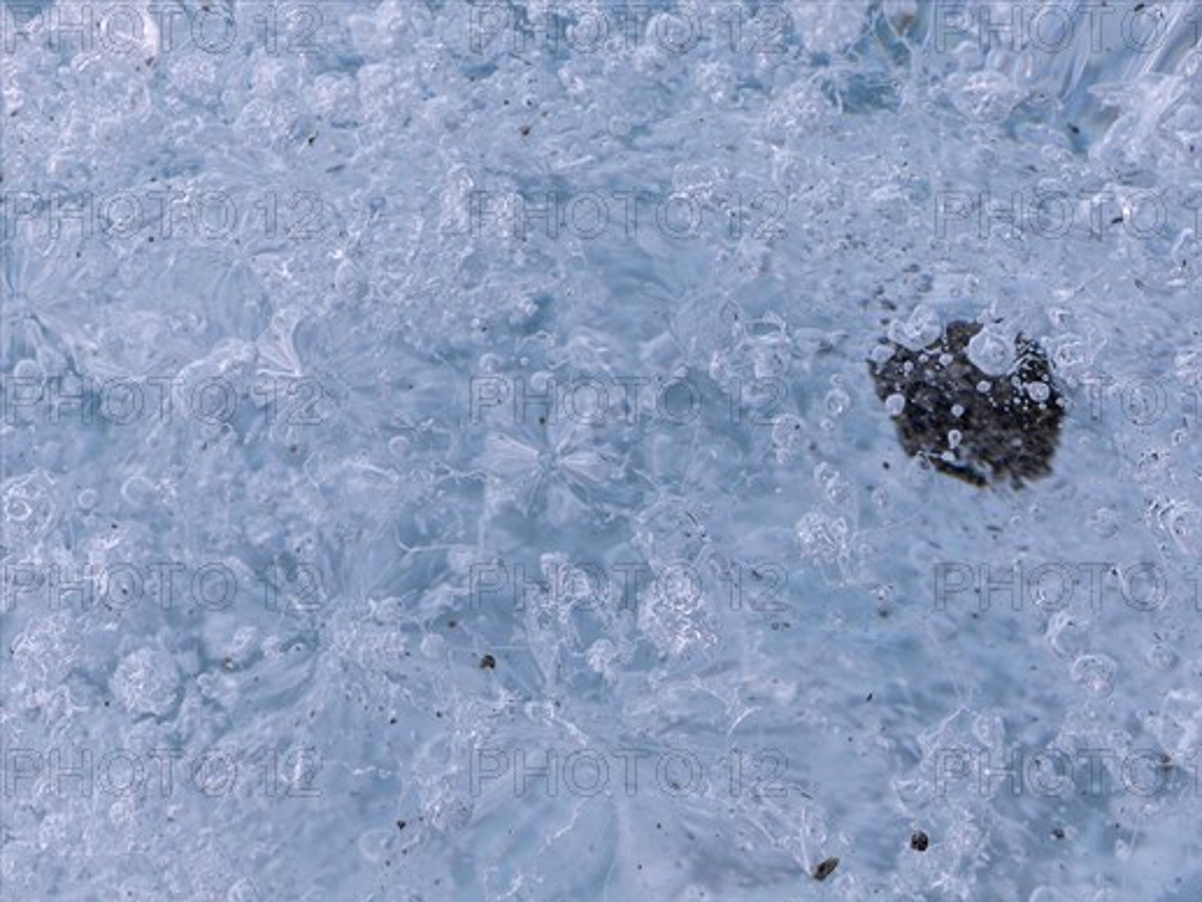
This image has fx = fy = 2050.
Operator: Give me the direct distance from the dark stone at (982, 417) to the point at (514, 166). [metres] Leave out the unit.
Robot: 0.13
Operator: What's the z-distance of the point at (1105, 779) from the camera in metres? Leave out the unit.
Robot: 0.46
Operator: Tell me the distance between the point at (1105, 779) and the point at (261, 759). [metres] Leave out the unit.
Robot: 0.19
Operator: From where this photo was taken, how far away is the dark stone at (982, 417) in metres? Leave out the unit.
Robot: 0.48
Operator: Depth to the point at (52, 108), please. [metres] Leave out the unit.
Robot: 0.51
